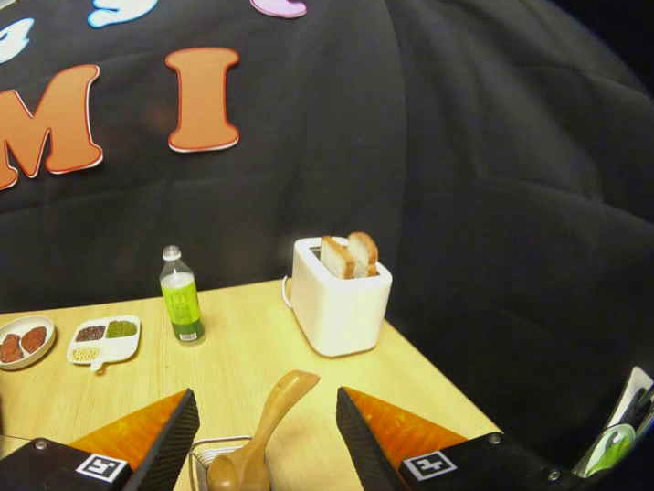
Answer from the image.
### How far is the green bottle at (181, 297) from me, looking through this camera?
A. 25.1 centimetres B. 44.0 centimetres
B

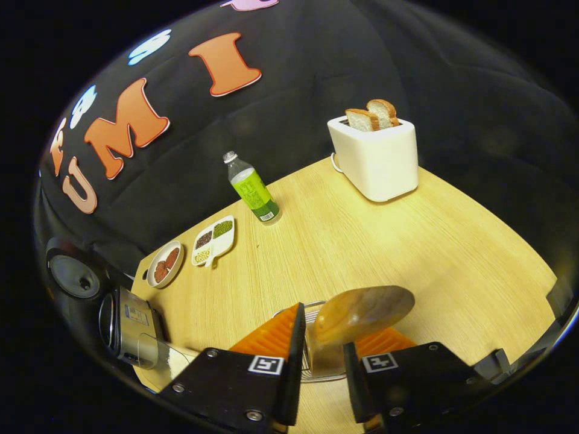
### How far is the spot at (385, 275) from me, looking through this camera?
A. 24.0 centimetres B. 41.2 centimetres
A

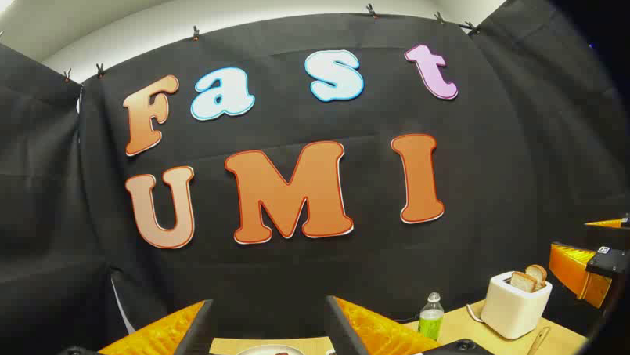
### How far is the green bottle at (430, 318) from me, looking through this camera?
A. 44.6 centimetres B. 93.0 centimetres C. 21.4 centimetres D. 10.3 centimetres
A

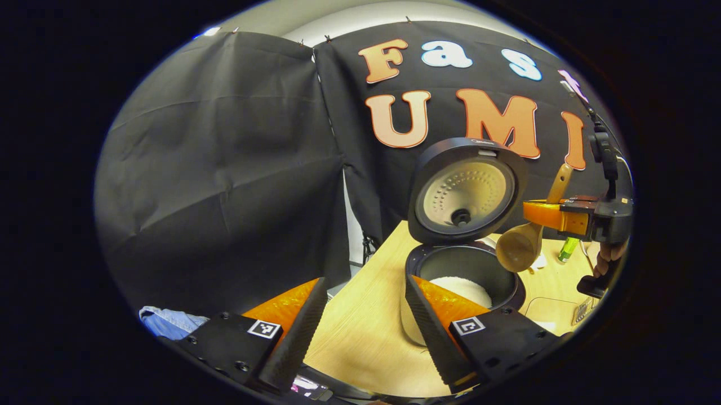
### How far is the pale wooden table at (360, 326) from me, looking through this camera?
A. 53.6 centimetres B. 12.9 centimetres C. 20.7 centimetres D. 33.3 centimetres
D

